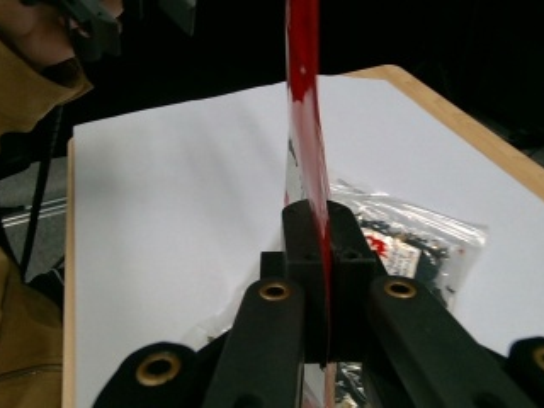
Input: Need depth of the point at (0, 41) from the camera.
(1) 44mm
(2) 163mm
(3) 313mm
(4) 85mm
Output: (3)
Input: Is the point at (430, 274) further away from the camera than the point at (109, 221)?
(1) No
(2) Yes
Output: (1)
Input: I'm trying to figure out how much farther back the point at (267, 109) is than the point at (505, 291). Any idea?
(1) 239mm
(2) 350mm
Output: (1)
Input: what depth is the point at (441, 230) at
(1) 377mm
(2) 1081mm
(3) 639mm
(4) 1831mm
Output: (1)
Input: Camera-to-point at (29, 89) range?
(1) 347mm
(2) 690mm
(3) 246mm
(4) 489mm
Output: (1)
